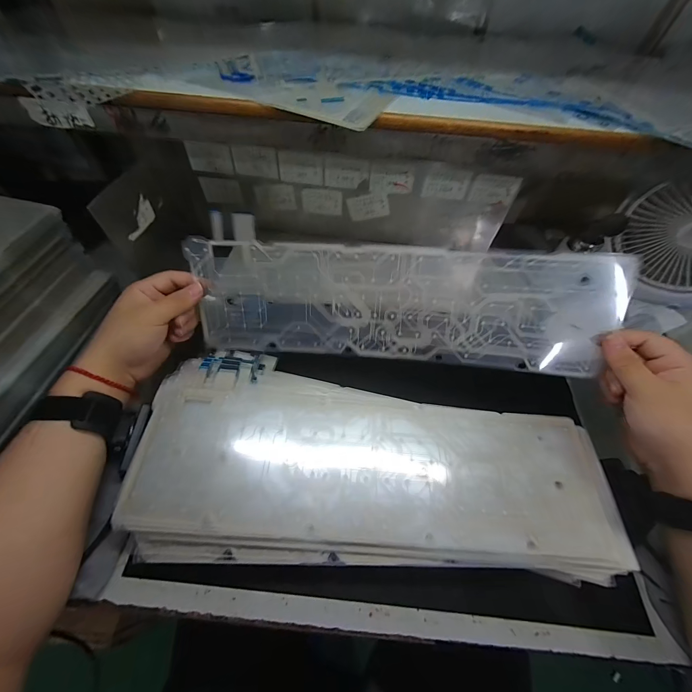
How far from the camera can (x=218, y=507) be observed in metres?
0.271

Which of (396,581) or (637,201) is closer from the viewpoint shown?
(396,581)

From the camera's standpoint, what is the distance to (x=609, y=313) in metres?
0.299

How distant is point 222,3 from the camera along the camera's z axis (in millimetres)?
411

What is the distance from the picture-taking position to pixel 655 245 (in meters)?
0.457

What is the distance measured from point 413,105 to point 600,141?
0.166 m

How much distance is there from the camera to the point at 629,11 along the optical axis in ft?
1.329

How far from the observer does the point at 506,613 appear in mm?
280

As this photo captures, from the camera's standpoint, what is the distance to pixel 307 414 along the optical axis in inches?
12.51

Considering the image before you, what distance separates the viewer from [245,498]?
10.81 inches

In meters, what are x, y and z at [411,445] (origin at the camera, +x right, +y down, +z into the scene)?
(0.065, 0.099, 0.304)

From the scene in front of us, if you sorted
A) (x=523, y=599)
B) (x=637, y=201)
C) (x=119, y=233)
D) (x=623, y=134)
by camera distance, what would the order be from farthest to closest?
(x=637, y=201), (x=119, y=233), (x=523, y=599), (x=623, y=134)

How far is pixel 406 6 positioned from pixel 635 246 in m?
0.482

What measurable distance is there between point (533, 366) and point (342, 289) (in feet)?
0.715

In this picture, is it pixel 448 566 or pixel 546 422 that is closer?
pixel 448 566

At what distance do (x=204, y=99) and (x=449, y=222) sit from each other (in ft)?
1.121

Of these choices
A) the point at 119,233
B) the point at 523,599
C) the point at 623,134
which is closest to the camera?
the point at 623,134

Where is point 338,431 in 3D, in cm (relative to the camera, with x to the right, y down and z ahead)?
(-0.8, 8.6, 31.0)

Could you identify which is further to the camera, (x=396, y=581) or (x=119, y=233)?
(x=119, y=233)

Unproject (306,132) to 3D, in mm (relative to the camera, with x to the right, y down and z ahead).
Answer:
(-37, -201, 290)

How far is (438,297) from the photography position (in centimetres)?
32.7

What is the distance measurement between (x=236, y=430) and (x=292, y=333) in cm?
12.1

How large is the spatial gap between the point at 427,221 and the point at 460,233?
2.23 inches
